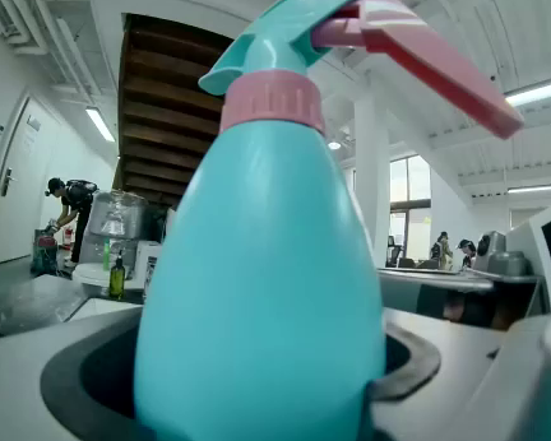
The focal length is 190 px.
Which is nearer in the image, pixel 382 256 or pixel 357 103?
pixel 382 256

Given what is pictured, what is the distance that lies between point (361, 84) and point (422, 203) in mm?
5395

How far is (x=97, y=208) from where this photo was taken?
126.1cm

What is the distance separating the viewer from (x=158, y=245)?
4.187 ft

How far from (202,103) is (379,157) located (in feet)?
5.702

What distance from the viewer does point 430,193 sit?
516.9 cm

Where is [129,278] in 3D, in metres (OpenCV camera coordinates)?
(-1.074, 0.447, 1.163)

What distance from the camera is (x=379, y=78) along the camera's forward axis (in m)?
1.614

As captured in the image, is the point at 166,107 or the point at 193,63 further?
the point at 166,107

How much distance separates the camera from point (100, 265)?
1.121 meters

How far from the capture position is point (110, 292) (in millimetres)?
565

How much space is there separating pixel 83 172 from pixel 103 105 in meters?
1.463

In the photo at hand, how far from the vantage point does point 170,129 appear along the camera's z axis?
187.7 centimetres

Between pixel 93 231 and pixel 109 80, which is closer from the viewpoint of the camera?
pixel 93 231

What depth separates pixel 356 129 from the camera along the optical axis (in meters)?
1.701

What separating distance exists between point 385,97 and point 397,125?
0.408m

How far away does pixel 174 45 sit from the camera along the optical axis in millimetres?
1159

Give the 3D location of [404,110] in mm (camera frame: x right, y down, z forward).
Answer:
(1605, -1313, 1936)

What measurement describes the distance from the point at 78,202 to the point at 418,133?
4495 mm

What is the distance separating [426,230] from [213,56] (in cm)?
669.9

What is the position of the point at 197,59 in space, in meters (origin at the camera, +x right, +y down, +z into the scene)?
(-0.692, -1.505, 1.355)
